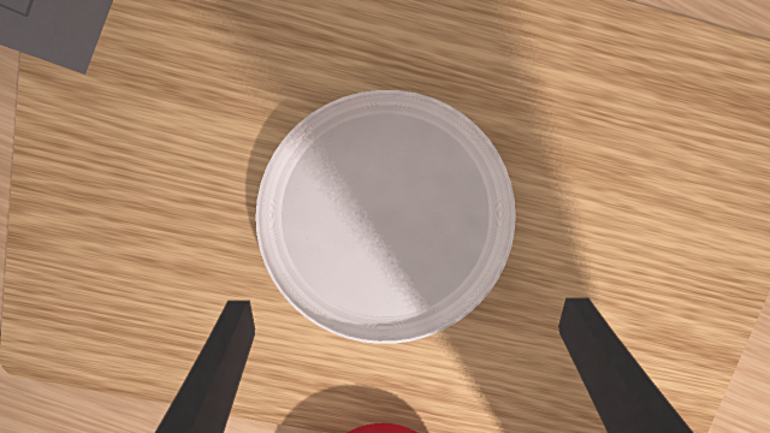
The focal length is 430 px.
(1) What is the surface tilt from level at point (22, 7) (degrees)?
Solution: 53
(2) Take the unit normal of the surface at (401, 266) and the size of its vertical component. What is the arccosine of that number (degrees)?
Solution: 0
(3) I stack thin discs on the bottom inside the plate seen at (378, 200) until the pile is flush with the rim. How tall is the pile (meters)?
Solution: 0.015
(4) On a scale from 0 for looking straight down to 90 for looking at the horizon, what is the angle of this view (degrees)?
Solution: 12
